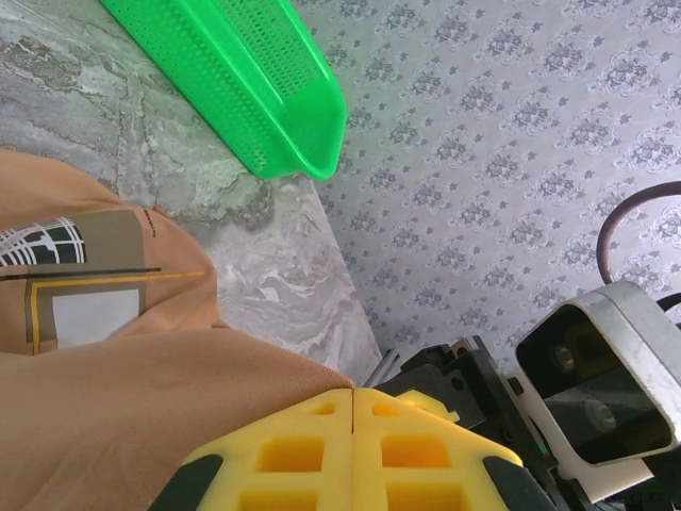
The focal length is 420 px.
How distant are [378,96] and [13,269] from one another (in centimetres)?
61.1

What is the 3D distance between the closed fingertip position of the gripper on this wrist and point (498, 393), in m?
0.09

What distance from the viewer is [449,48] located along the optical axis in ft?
2.17

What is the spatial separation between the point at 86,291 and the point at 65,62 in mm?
239

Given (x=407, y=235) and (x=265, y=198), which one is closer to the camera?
(x=265, y=198)

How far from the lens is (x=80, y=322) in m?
0.28

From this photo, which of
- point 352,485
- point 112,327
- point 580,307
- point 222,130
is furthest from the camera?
point 222,130

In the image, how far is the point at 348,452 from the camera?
0.210 ft

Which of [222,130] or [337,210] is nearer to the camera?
[222,130]

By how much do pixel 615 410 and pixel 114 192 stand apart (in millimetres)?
407

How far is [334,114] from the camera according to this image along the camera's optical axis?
66.9 cm

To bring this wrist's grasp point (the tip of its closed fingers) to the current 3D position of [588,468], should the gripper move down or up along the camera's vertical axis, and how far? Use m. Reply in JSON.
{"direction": "down", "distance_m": 0.038}

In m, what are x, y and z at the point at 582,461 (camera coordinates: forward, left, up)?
(0.131, -0.075, -0.065)

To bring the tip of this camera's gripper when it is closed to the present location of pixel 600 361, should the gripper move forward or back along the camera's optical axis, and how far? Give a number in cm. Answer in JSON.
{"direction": "forward", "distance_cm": 2.1}

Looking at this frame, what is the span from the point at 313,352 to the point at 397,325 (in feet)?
0.88

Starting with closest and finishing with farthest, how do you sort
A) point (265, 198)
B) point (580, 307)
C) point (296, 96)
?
point (580, 307)
point (265, 198)
point (296, 96)

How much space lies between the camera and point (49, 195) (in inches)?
11.85

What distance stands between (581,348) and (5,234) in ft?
1.08

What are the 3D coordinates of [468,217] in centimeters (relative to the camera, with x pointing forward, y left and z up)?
(70.7, -20.8, 6.5)

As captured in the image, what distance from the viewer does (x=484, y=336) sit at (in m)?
0.74

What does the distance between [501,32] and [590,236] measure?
1.119 feet

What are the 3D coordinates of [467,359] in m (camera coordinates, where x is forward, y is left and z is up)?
(0.165, -0.048, -0.041)

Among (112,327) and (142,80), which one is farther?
(142,80)

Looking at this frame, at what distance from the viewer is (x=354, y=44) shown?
2.353 feet

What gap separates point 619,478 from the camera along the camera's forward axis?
5.12 inches

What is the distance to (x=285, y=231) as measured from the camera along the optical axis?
60.8 cm

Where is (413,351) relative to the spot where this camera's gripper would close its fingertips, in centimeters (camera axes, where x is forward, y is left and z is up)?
(70.9, -12.9, -14.9)
